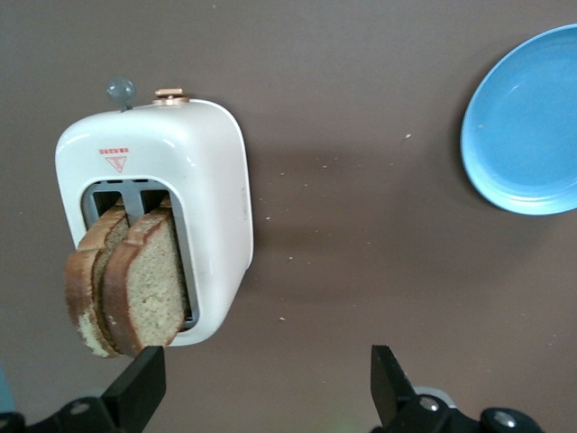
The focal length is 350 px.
What's the depth to the surface at (324,30), in m? Digits only.
Answer: 0.376
Measure the straight-line distance from the toaster seen at (194,207) to the surface at (326,129). Report lengths in m. Digits only.
Answer: 0.201
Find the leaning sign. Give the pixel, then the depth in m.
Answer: No leaning sign in view.
